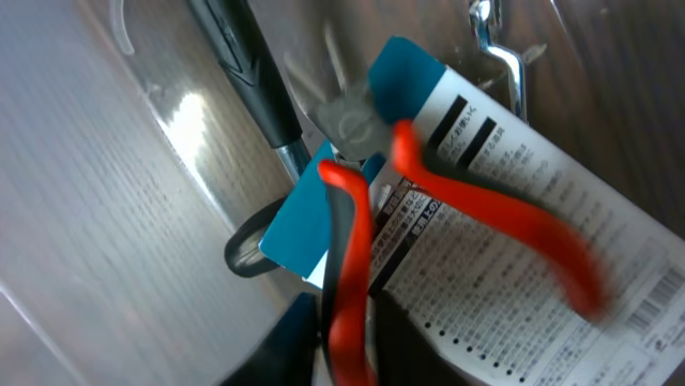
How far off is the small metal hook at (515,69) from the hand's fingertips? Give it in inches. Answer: 4.6 in.
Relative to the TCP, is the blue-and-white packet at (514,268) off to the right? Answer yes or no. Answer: Yes.
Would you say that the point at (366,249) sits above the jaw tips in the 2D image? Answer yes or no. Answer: Yes.
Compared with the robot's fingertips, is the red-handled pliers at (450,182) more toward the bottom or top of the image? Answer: Top.
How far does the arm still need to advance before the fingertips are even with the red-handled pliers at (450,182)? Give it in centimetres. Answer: 1.8 cm.
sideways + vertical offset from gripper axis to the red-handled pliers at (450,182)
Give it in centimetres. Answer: 3.1 cm to the right, 3.3 cm up.
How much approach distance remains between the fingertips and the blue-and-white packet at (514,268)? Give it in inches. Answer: 0.7 in.
